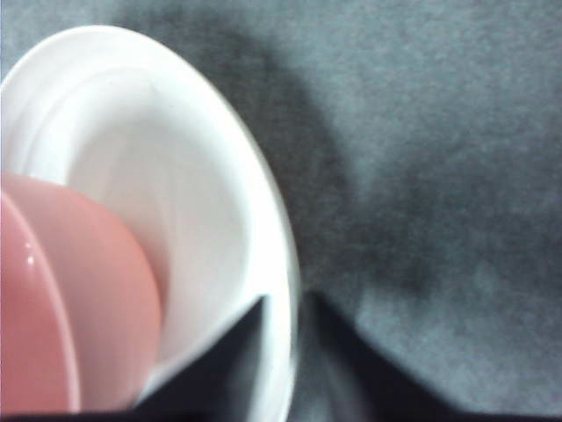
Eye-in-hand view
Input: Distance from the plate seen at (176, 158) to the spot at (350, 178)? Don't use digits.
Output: Seven centimetres
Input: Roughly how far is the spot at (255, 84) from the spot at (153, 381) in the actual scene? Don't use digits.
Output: Thirteen centimetres
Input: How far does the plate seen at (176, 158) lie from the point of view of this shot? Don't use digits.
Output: Sixteen centimetres
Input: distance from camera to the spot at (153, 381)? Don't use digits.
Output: Sixteen centimetres
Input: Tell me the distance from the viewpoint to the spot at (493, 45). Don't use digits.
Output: Eleven centimetres
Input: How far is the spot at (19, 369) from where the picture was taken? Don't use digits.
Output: Seventeen centimetres
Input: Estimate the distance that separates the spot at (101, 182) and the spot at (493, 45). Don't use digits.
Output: Sixteen centimetres
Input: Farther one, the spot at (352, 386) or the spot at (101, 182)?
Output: The spot at (101, 182)
